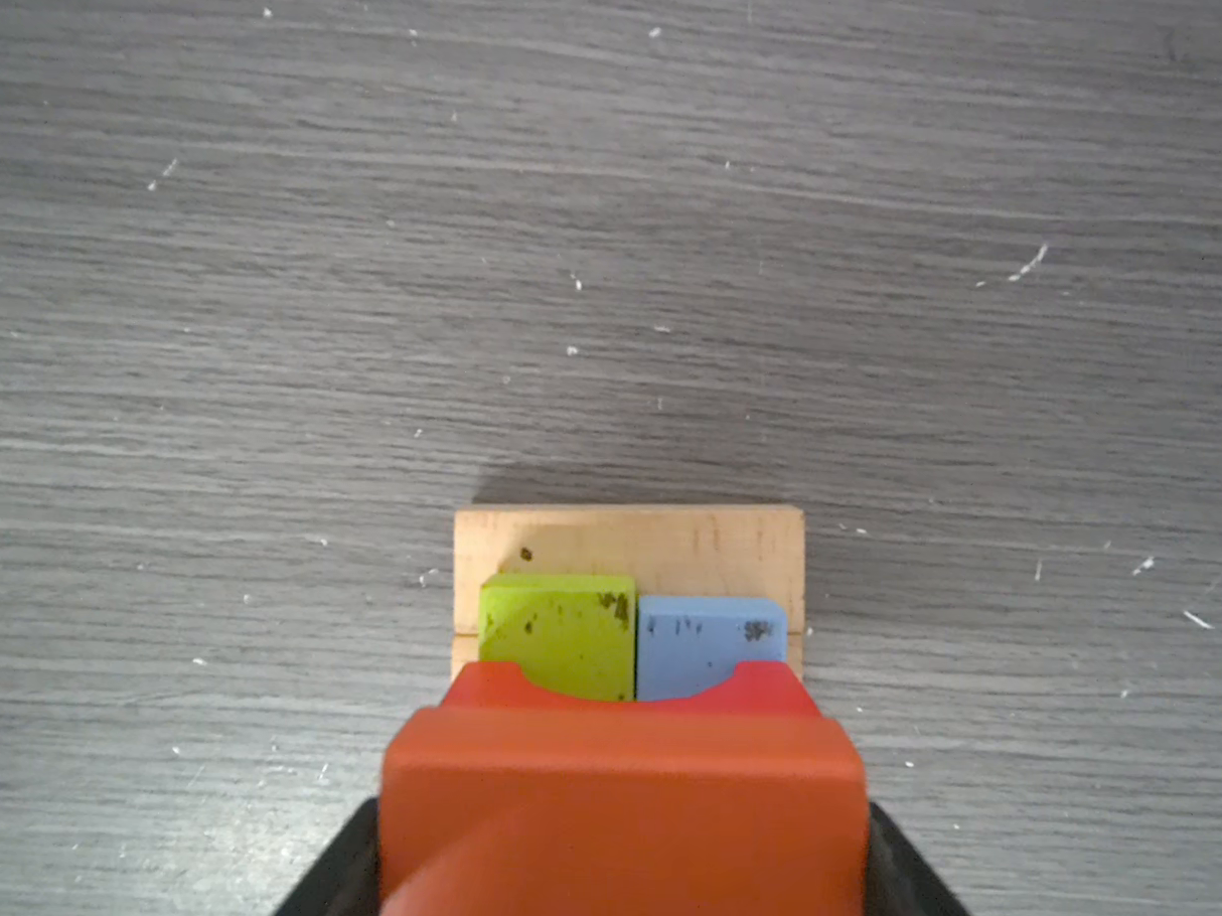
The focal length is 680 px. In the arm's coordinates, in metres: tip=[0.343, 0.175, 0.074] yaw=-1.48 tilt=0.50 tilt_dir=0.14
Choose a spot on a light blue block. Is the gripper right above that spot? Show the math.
Light blue block: at (704, 635)
Spot straight below the gripper: (644, 830)
Gap right in the image ≈ 0.010 m
Gap up in the image ≈ 0.017 m
Image right, in the arm's axes = (cos(yaw), sin(yaw)) = (cos(-1.48), sin(-1.48)) = (0.091, -0.996)
Image up, in the arm's axes = (-sin(yaw), cos(yaw)) = (0.996, 0.091)
Move = gap right * image right + gap up * image up = 0.010 * (0.091, -0.996) + 0.017 * (0.996, 0.091) = (0.018, -0.008) m
Target = tip + move = (0.343, 0.175) + (0.018, -0.008) = (0.361, 0.167) m
Length of the move = sqrt(0.018^2 + (-0.008)^2) = 0.01970 m
Lined up (within 0.02 m)? 0.01970 < 0.02, so yes
